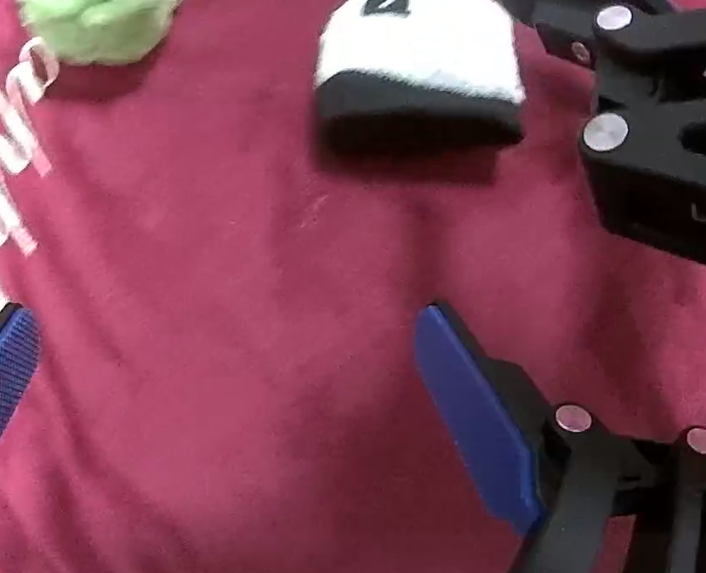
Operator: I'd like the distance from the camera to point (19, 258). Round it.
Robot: Around 18cm
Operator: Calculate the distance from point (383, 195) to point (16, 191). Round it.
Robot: Around 15cm
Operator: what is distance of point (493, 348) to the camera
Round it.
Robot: Around 19cm
